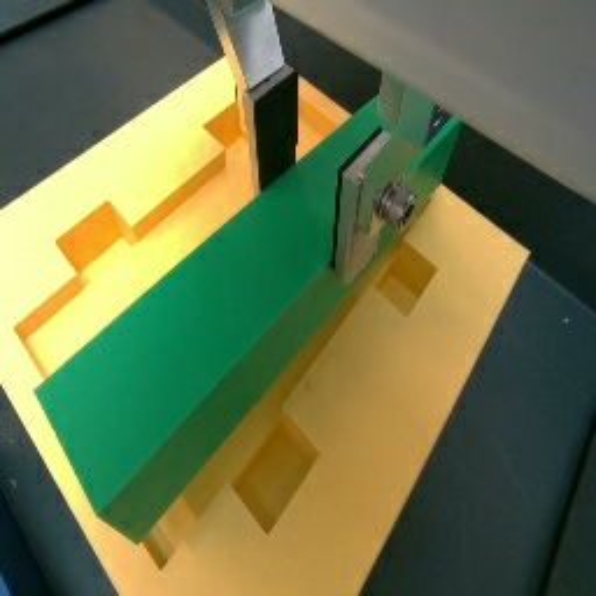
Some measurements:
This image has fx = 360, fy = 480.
Who's closer to the camera, pixel (54, 264) or pixel (410, 452)?
pixel (410, 452)
Compute the depth of pixel (436, 343) in camera coordinates. [centimetres] Just the number.
17.9
Which is the far one, pixel (164, 394) or pixel (431, 226)?
pixel (431, 226)
Pixel (452, 555) vs pixel (133, 524), which is nearer the lens?
pixel (133, 524)
I'd like to know the distance between pixel (164, 394) and pixel (436, 343). [centimetres] Just the number.
13.1
What distance is there between pixel (54, 264) and pixel (431, 226) in centimetres? Just the number.
20.7
